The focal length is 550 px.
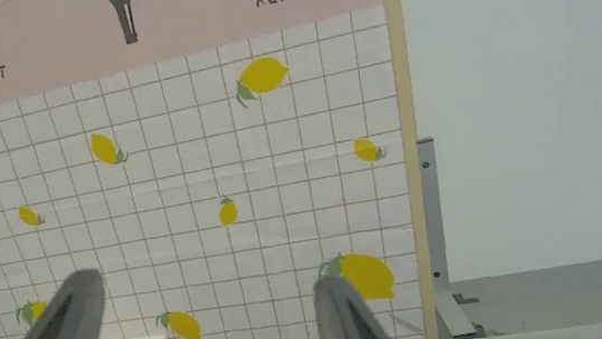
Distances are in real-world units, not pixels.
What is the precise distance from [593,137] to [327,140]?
488mm

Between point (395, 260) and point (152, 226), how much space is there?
40.9 centimetres

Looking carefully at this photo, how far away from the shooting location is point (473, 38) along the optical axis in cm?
101.7

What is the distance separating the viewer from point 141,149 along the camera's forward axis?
2.924ft

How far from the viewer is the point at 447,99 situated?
104.2 cm

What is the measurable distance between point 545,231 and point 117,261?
2.583 feet

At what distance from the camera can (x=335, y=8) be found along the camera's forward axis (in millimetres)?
843

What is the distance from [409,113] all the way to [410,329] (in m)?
0.36

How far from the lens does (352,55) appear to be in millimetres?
855

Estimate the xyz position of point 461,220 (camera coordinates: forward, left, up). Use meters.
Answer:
(1.095, -0.294, -0.099)

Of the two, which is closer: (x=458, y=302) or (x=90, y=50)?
(x=90, y=50)

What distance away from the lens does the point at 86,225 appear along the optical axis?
92.2 cm

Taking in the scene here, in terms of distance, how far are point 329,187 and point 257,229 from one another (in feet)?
0.45

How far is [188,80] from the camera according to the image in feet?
2.84

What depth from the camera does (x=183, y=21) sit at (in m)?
0.85

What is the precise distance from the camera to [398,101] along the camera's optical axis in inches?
34.21

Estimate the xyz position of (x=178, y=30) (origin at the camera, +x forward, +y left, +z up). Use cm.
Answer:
(85.0, 18.8, 21.3)

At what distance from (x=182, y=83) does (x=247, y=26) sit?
131 mm

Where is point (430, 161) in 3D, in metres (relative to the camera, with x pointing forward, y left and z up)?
(1.049, -0.225, 0.010)

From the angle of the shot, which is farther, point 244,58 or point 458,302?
point 458,302
